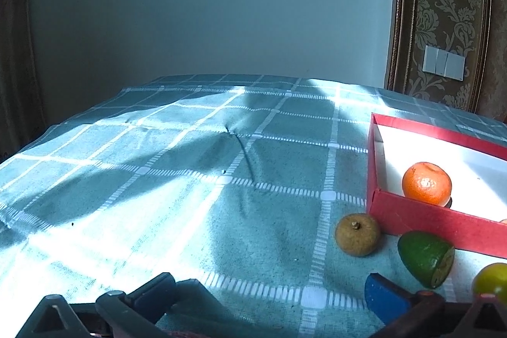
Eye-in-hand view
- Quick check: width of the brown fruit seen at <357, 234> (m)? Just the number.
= 0.029
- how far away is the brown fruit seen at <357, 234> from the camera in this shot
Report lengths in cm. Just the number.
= 16.5
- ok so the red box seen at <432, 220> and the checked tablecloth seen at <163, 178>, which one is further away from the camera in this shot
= checked tablecloth
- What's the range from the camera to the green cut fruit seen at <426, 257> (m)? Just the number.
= 0.147
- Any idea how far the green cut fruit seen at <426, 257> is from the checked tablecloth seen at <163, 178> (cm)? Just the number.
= 22.2
